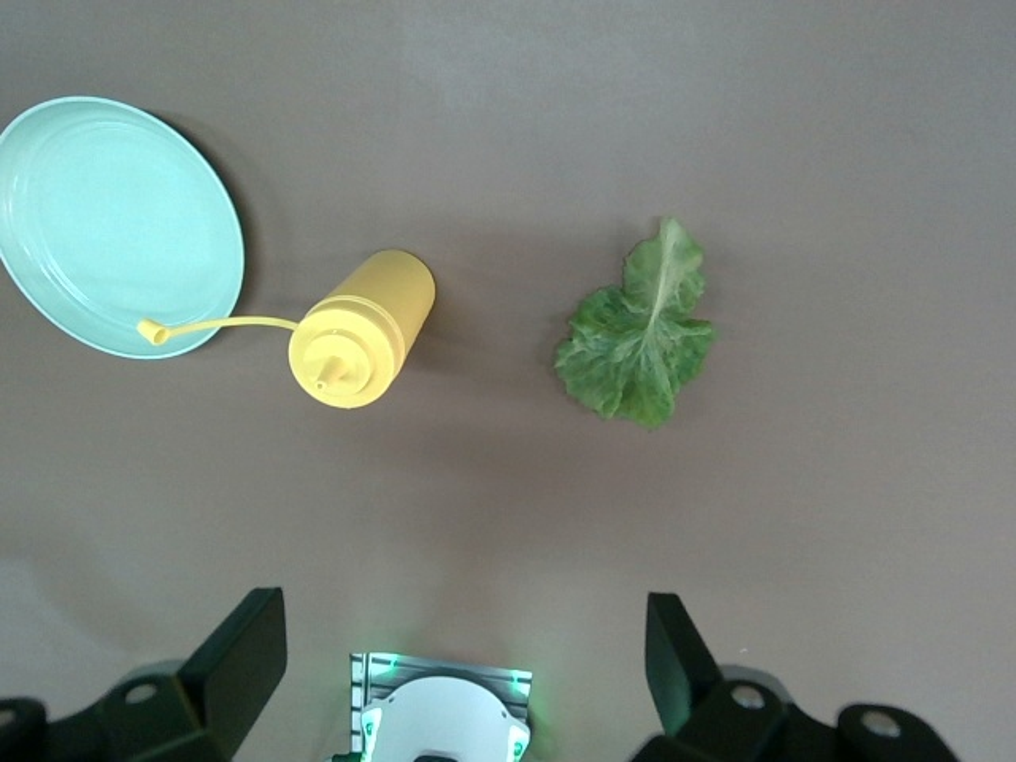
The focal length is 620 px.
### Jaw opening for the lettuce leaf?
10.4 centimeters.

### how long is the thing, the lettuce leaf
15.5 centimeters.

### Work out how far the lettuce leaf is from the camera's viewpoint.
49.2 centimeters.

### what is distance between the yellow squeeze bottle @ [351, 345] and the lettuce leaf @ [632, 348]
24.1 centimeters.

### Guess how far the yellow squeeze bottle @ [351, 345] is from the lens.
33.7 centimeters.

